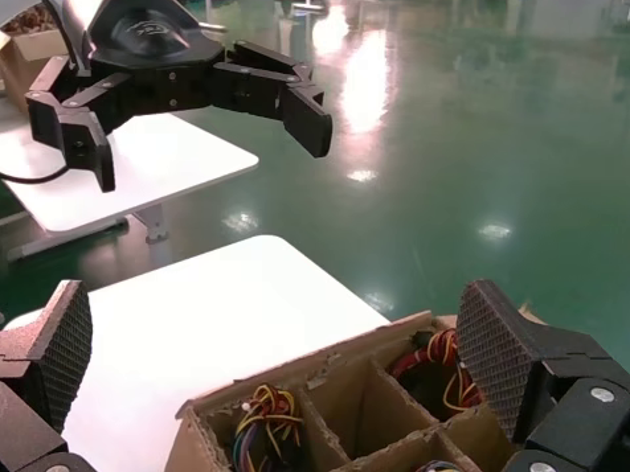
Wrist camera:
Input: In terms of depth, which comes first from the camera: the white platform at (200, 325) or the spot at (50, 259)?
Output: white platform at (200, 325)
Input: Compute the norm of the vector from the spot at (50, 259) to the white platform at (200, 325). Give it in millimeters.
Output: 1606
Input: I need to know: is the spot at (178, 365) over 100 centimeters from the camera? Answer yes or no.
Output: no
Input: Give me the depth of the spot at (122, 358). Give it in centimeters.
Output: 85.5
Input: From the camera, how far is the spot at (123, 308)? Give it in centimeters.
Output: 96.6
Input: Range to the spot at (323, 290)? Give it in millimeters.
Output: 1035
